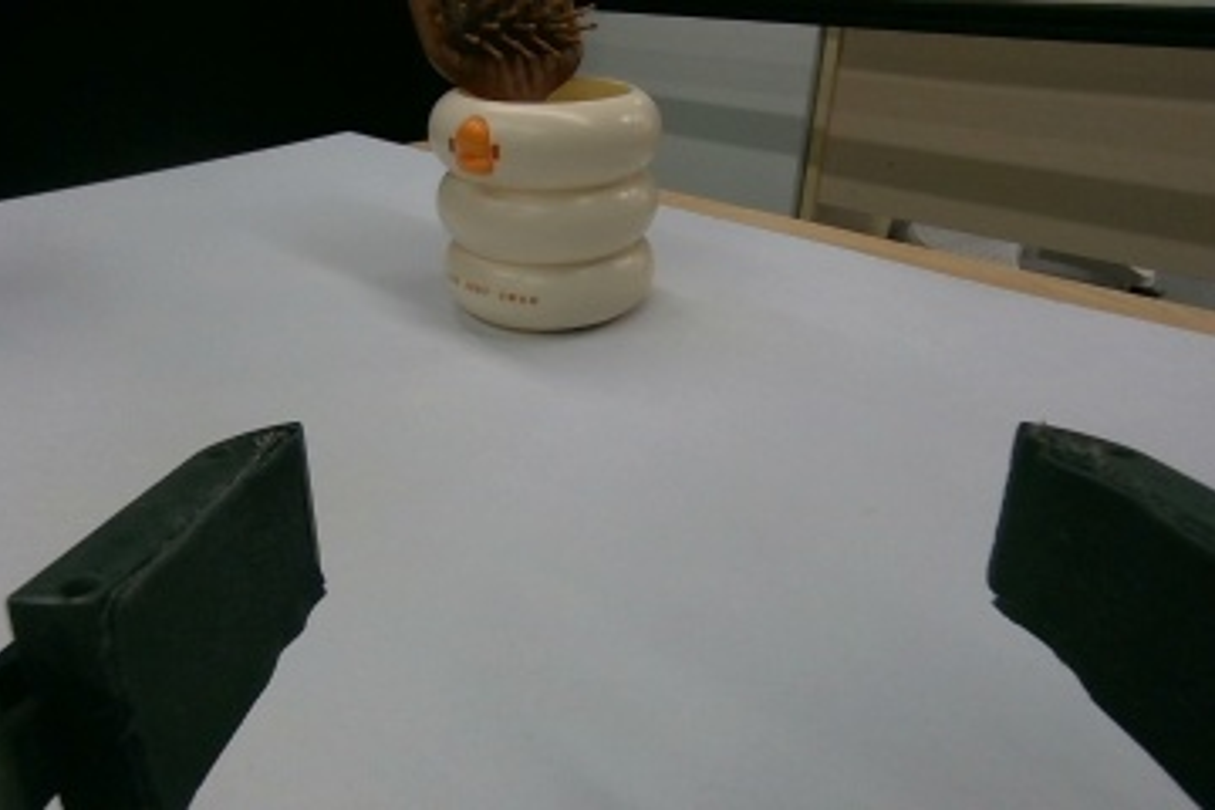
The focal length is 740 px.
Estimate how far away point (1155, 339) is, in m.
0.34
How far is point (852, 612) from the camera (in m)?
0.20
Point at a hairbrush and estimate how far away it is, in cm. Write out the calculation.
Location: (501, 42)
Edge pixels: (423, 50), (582, 50)
Span in the image = 582 - 423 = 159 px
Actual span: about 7.1 cm
Depth = focal length * actual span / span in the image = 740 * 7.1 / 159 = 33.0 cm
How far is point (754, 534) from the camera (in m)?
0.23
